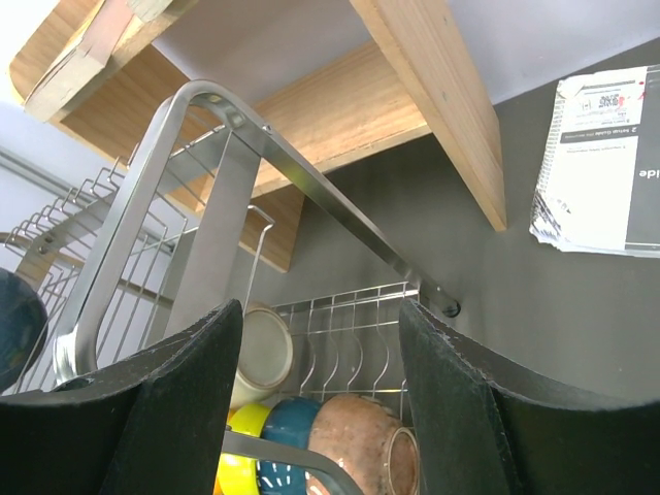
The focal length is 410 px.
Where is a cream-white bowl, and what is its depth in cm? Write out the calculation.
Position in the image: (266, 345)
Opposite edges: (258, 401), (273, 311)
Size in the image = √((273 - 258)² + (401 - 311)²) = 91 px
True size ≈ 11.8 cm
Depth = focal length · true size / size in the image = 410 · 11.8 / 91 = 53.2 cm
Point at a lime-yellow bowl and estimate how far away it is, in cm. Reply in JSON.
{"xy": [237, 471], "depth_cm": 43.1}
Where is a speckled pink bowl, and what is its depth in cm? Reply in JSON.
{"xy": [356, 432], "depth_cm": 35.1}
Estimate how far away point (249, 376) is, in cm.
49.5
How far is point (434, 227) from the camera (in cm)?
59.3
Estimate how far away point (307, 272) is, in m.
0.710
